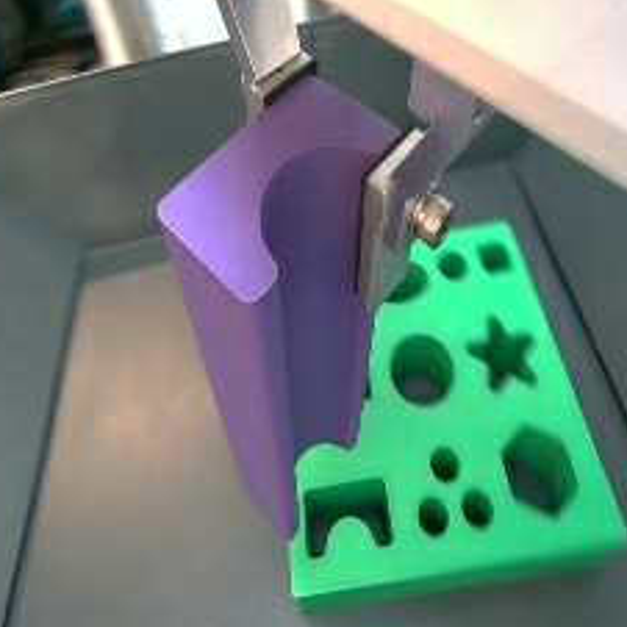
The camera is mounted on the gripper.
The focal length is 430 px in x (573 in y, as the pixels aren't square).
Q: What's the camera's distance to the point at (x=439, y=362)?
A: In this image, the depth of the point at (x=439, y=362) is roughly 385 mm.
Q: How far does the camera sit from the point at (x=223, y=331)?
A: The depth at the point at (x=223, y=331) is 117 mm.
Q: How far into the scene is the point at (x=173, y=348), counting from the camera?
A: The depth at the point at (x=173, y=348) is 459 mm.
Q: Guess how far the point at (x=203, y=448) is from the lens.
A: The z-distance from the camera to the point at (x=203, y=448) is 404 mm.
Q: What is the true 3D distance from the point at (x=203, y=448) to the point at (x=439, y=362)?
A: The distance of the point at (x=203, y=448) from the point at (x=439, y=362) is about 225 mm.
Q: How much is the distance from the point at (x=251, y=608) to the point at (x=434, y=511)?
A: The straight-line distance between the point at (x=251, y=608) and the point at (x=434, y=511) is 155 mm.
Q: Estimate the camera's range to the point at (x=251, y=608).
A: From where the picture was taken, the point at (x=251, y=608) is about 337 mm away.
